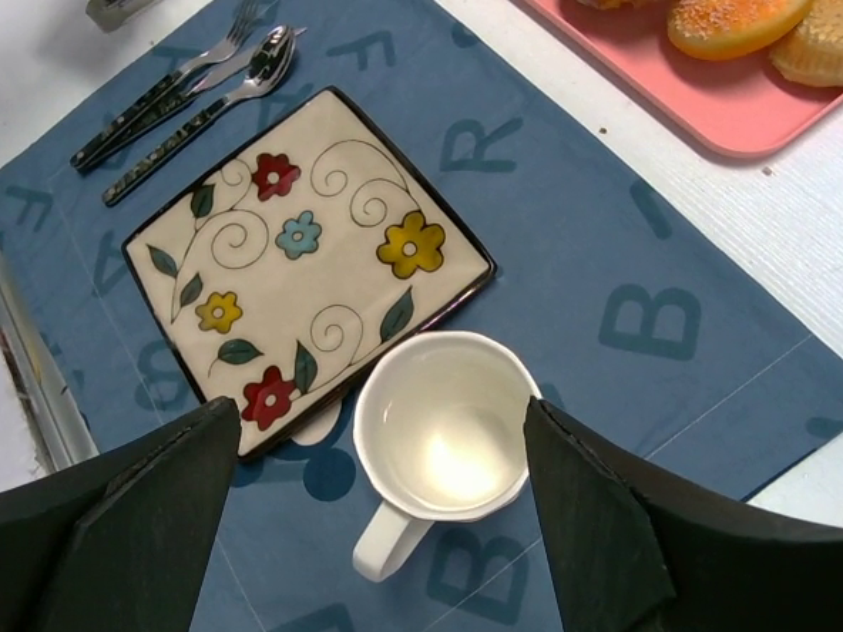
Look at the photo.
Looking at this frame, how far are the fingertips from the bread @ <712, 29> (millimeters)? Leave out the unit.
359
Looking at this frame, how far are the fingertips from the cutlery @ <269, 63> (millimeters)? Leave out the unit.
410
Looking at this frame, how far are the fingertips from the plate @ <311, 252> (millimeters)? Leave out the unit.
273
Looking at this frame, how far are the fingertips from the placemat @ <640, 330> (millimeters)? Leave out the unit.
247
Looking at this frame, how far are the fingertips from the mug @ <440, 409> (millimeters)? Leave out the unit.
123
